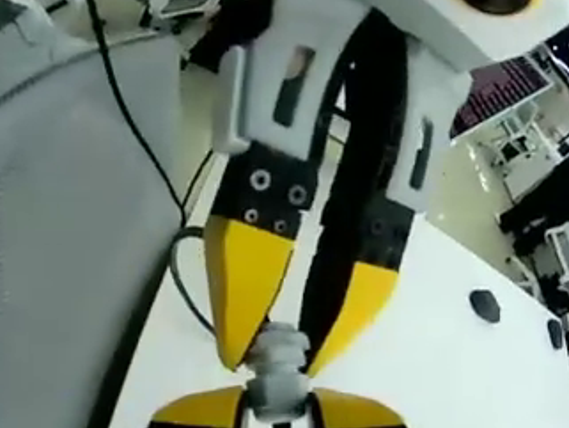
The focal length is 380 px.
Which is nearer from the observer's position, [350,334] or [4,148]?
[350,334]

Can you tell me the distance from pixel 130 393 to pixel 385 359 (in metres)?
0.343

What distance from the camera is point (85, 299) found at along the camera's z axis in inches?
10.59

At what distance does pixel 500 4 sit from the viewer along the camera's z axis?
7.7 centimetres

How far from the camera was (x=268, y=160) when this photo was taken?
0.326ft

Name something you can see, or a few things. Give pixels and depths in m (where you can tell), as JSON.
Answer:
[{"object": "dark mouse", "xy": [483, 304], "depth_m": 0.677}, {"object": "cable gland", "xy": [275, 368]}]

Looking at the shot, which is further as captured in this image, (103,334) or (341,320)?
(103,334)

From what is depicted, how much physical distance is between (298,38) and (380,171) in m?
0.050

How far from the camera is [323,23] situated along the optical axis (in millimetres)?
102

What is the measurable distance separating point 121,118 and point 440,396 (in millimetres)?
565

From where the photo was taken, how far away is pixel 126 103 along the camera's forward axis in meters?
0.256

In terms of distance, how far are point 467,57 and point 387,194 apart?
57 mm

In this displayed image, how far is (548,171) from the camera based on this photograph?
323.1 cm

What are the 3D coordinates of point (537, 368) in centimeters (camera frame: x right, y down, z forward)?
(63.2, 37.7, 71.5)

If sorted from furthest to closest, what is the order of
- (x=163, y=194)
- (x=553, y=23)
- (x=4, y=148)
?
(x=163, y=194)
(x=4, y=148)
(x=553, y=23)

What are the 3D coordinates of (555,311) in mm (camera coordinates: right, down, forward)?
(2196, 768, 2369)

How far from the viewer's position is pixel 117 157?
10.62 inches

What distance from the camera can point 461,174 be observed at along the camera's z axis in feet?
10.342
